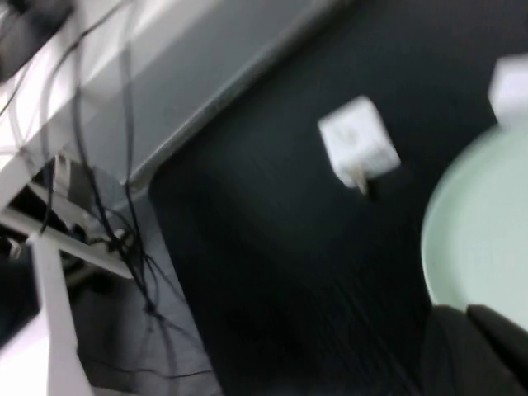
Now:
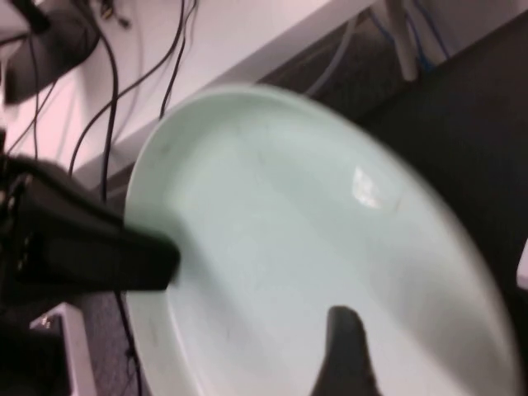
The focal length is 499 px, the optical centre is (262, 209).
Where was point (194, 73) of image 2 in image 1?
out of view
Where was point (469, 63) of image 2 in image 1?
out of view
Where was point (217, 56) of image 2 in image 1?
out of view
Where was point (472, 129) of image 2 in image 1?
out of view
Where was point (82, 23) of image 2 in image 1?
out of view
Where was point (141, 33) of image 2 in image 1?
out of view
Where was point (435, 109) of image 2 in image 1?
out of view
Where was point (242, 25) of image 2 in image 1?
out of view
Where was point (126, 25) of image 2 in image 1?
out of view
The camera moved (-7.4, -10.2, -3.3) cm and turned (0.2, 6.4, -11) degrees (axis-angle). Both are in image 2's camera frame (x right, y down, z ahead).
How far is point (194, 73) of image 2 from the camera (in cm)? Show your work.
Match in image 1: out of view, so can't triangulate
Depth ≈ 56.9 cm
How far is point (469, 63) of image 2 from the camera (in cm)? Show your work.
Match in image 1: out of view, so can't triangulate
Depth ≈ 52.2 cm
